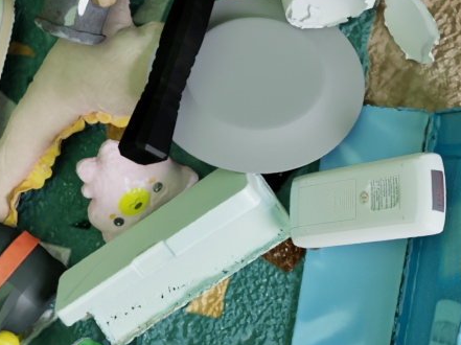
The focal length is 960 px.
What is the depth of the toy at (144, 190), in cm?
83.4
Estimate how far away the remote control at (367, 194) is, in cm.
74.3
